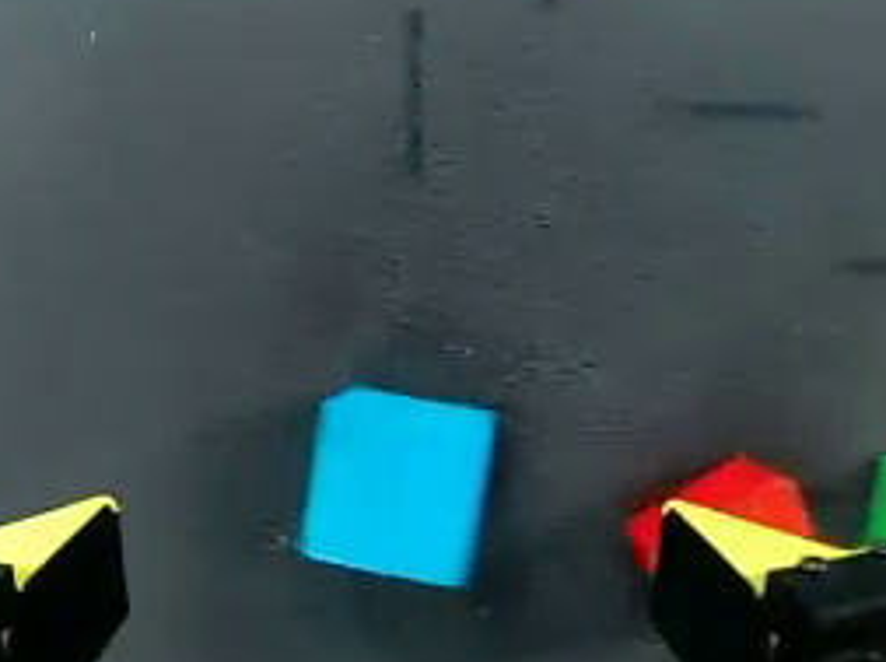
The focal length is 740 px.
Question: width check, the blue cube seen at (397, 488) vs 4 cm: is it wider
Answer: No.

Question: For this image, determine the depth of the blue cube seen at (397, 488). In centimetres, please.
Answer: Approximately 12.5 cm.

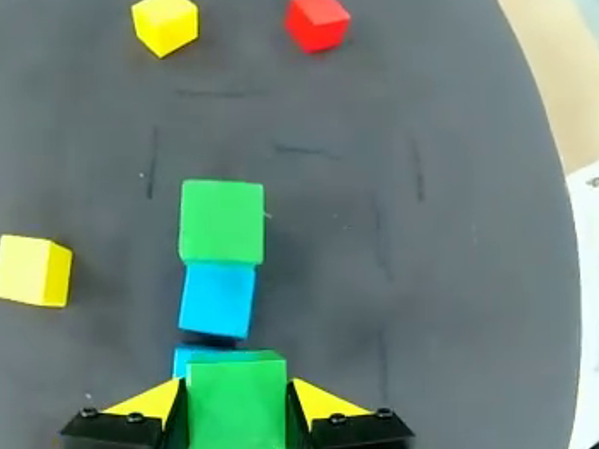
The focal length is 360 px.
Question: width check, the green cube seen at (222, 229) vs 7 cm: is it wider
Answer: No.

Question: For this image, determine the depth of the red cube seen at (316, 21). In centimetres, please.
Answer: Approximately 19.0 cm.

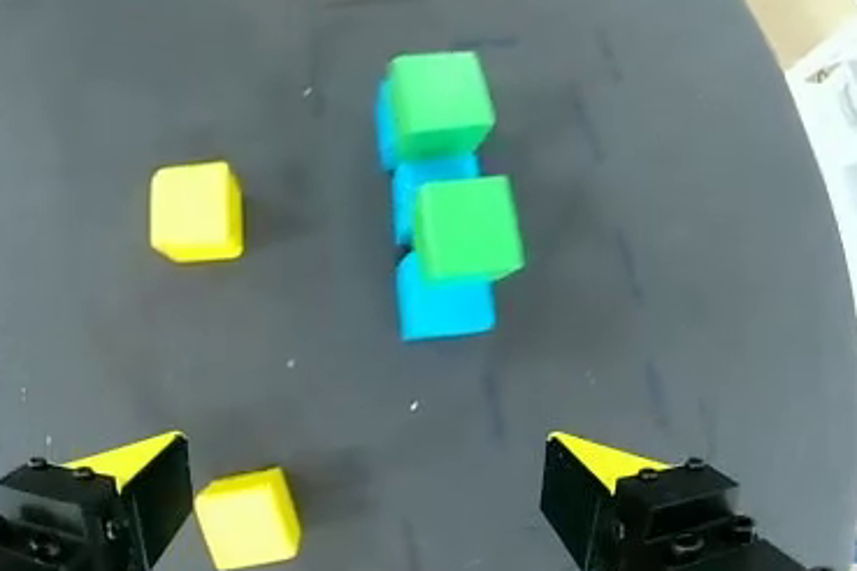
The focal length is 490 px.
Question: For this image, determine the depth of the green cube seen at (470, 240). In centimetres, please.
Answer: Approximately 14.9 cm.

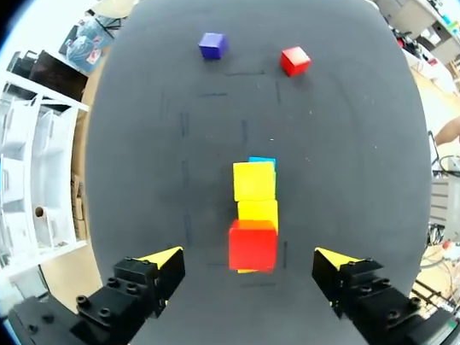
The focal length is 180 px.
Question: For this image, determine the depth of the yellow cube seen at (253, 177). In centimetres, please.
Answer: Approximately 13.8 cm.

